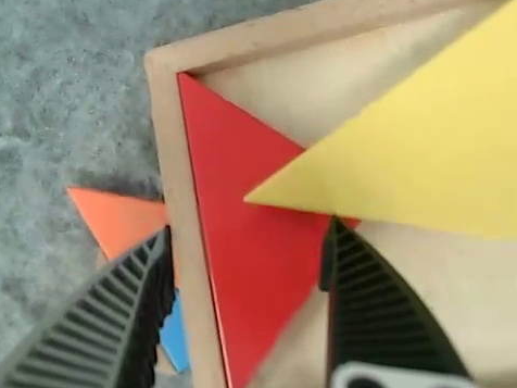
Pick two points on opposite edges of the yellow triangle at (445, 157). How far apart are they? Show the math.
Actual size: about 5.1 cm
Edge pixels: (393, 87), (505, 238)
Apparent size = sqrt((505 - 393)^2 + (238 - 87)^2) = 188 px
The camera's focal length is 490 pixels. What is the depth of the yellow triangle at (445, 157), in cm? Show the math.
Distance from the camera = focal length * actual size / apparent size = 490 * 5.1 / 188 = 13.3 cm
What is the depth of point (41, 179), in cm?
17.7
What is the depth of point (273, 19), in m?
0.150
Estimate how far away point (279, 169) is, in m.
0.147
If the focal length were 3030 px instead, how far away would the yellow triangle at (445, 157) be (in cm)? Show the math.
Distance from the camera = focal length * actual size / apparent size = 3030 * 5.1 / 188 = 82.2 cm
